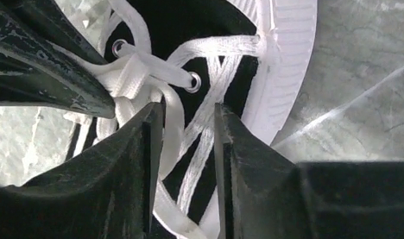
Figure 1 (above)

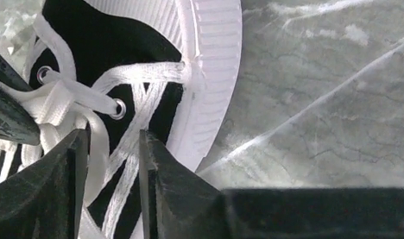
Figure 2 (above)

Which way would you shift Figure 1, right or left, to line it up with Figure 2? left
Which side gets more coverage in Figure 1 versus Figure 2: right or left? left
